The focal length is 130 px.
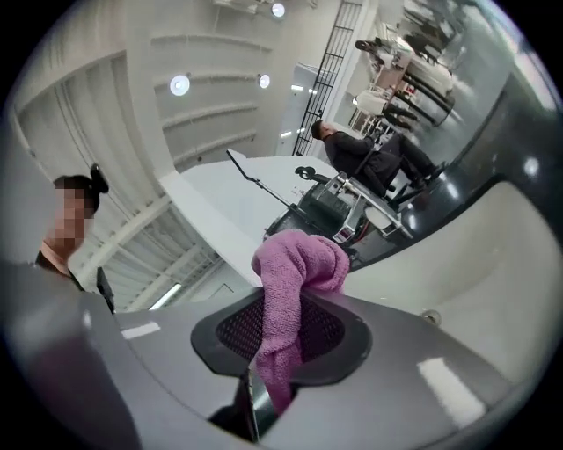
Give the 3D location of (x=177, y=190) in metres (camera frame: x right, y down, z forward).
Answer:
(-1.141, -0.343, 1.190)

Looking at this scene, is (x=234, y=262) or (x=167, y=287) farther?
(x=167, y=287)

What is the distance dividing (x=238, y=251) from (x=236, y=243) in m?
0.079

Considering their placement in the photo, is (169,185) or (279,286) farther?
(169,185)

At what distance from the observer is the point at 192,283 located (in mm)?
3260

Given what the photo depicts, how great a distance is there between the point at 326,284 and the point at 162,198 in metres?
2.338

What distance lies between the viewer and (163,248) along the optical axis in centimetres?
212.4

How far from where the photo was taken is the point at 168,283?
2510mm

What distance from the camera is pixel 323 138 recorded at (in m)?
1.134

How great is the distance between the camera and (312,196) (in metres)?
1.937

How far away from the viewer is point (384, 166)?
2.738 feet

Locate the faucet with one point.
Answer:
(349, 228)

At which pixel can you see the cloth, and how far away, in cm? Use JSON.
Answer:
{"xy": [296, 267], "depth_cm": 9.7}

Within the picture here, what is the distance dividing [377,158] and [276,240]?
1.178 metres

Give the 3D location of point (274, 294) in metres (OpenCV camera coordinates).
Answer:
(-0.007, 0.052, 0.087)

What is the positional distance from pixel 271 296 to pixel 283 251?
3.4cm

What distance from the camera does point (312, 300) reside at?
0.082 metres

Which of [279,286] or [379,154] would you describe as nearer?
[279,286]

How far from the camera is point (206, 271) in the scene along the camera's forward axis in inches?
143.48
